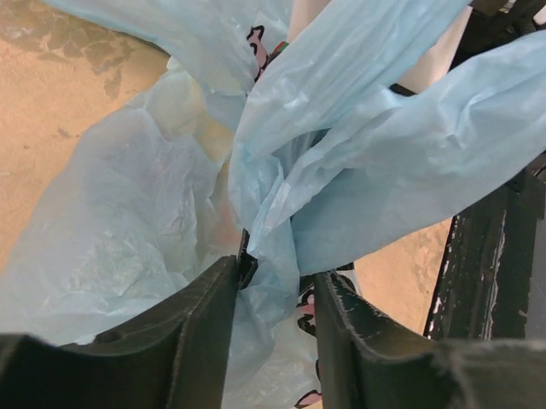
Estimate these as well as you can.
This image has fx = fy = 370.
Question: How much farther off is the spot at column 438, row 266 than the spot at column 202, row 297 in cm?
Answer: Around 28.1 centimeters

Question: Which of the spot at column 276, row 283 or the spot at column 473, row 229 is the shorter distance from the camera?
Answer: The spot at column 276, row 283

Question: What's the distance from my viewpoint to the spot at column 395, row 346 in cm?
Answer: Around 6.6 centimeters

